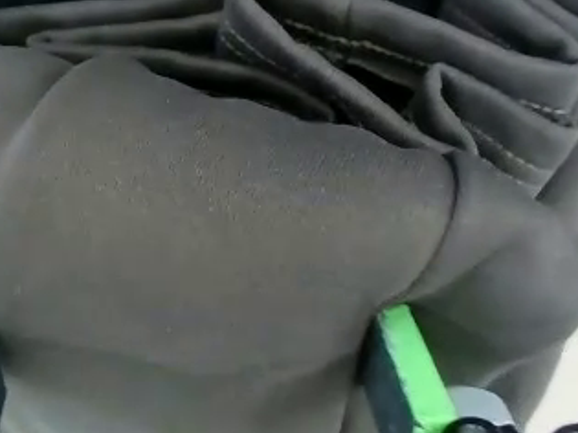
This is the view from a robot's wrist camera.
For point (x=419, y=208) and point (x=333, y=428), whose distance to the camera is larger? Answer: Point (x=333, y=428)
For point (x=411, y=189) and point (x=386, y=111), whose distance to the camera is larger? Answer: Point (x=386, y=111)
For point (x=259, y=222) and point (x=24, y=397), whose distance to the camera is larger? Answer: Point (x=24, y=397)
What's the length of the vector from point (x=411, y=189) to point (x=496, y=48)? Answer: About 57 millimetres
